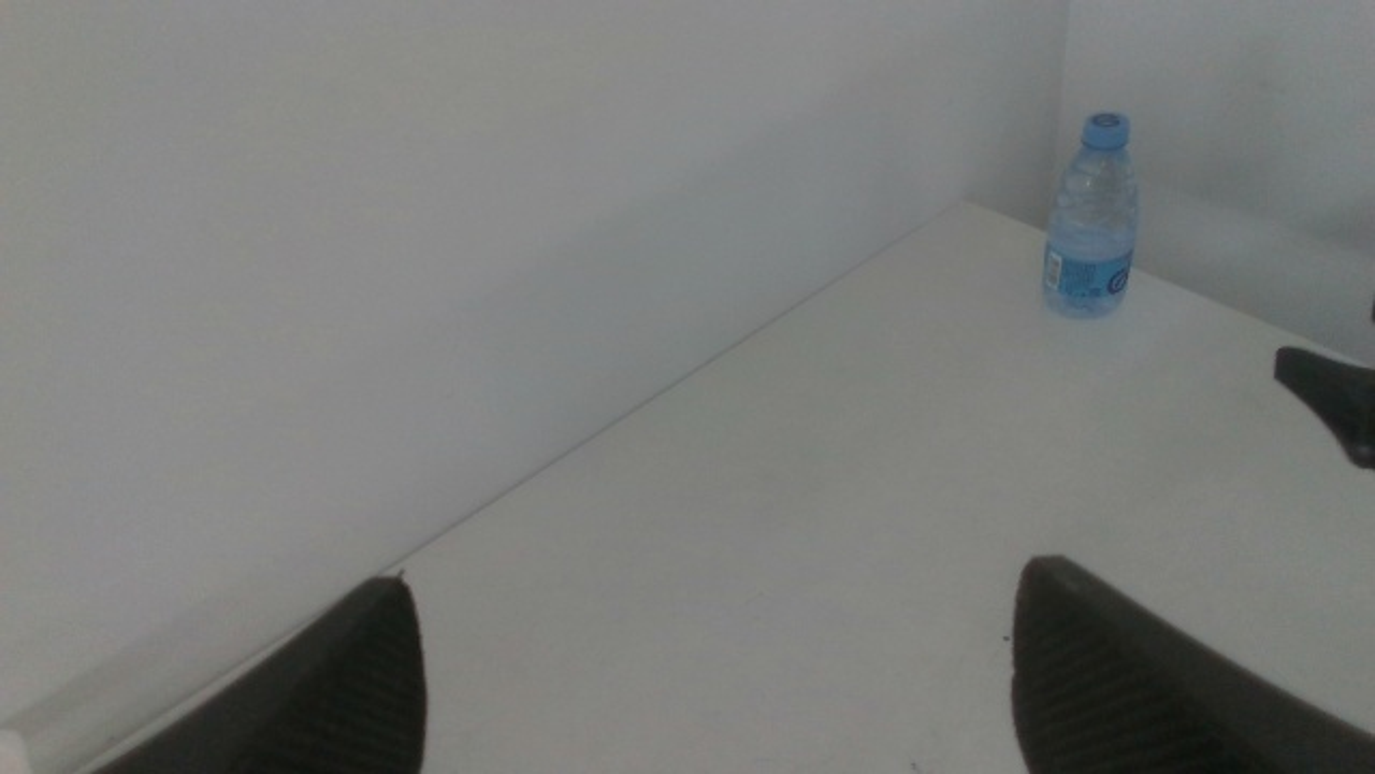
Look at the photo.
approx. length of the bottle	6.7 in.
the bottle z-depth	29.6 in.
